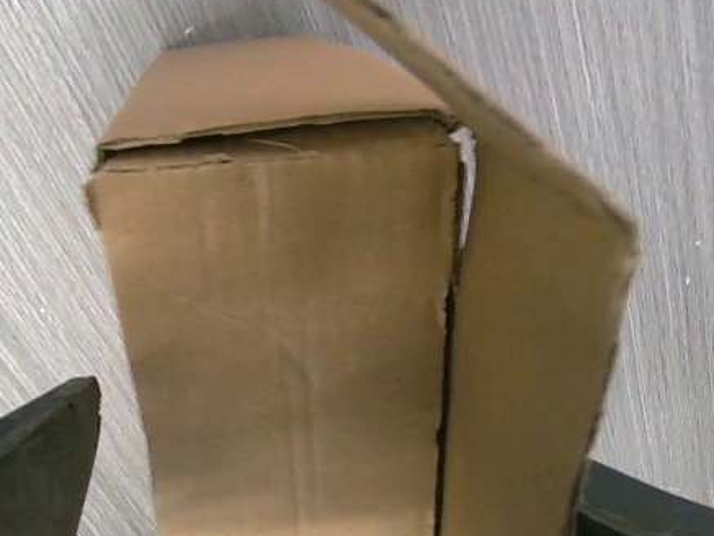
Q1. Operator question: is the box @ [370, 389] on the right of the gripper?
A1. yes

